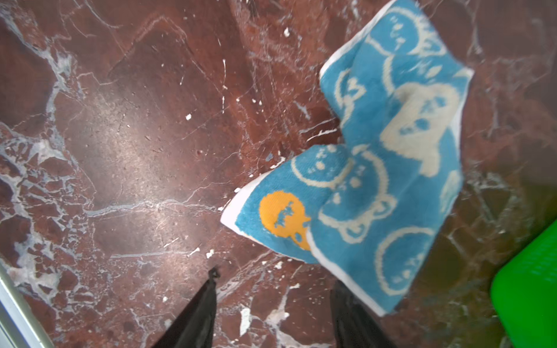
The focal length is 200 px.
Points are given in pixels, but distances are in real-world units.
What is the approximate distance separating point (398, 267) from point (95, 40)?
0.28m

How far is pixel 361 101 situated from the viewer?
0.484 feet

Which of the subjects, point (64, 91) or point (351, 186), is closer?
point (351, 186)

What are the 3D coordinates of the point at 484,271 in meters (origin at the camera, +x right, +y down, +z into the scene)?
(0.249, 0.111, 0.250)

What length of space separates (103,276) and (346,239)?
20.4 centimetres

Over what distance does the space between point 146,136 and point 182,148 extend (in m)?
0.03

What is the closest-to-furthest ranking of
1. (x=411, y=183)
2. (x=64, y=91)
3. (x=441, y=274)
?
(x=411, y=183) < (x=64, y=91) < (x=441, y=274)

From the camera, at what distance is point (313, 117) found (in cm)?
19.3

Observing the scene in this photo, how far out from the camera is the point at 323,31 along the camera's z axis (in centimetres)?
18.9

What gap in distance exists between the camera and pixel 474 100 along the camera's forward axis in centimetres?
22.9

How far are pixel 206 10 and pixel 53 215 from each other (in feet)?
0.67

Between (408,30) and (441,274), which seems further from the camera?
(441,274)

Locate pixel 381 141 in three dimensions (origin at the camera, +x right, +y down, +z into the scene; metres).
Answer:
(0.057, -0.017, 0.114)

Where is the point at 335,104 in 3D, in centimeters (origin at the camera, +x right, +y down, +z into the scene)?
(5.2, -5.9, 18.3)

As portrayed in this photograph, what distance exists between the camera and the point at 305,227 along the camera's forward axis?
0.17 metres

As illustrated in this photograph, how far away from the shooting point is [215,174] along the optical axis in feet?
0.58

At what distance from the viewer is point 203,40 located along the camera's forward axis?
6.63 inches

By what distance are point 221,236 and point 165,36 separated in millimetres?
168

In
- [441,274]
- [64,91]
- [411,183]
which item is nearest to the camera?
[411,183]

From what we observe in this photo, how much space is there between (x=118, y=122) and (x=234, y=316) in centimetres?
19.5

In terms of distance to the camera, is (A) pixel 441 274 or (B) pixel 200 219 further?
(A) pixel 441 274

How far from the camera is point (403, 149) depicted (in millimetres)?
109

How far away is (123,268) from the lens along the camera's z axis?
16.8cm
